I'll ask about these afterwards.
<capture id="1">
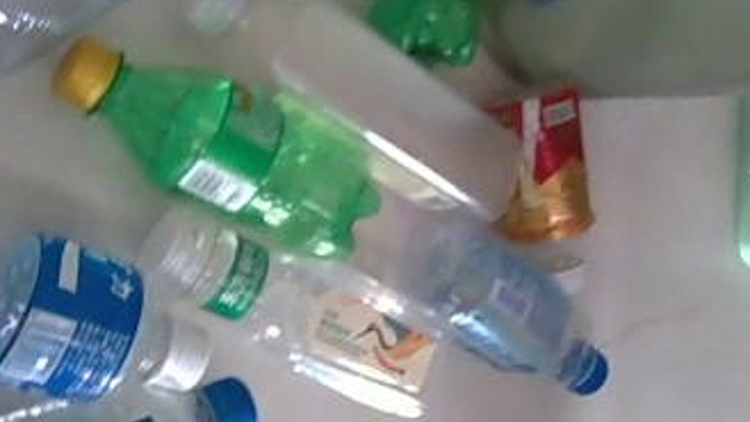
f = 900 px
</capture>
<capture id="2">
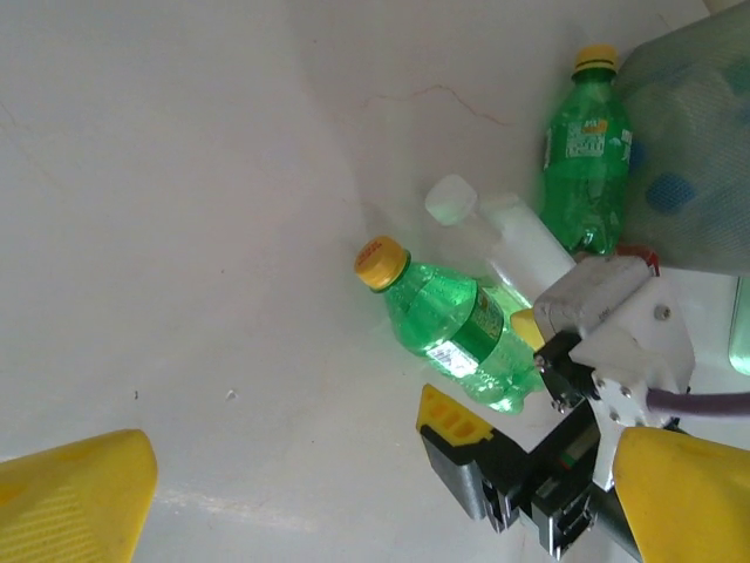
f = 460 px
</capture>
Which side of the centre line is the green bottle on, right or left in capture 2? right
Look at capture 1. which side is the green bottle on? left
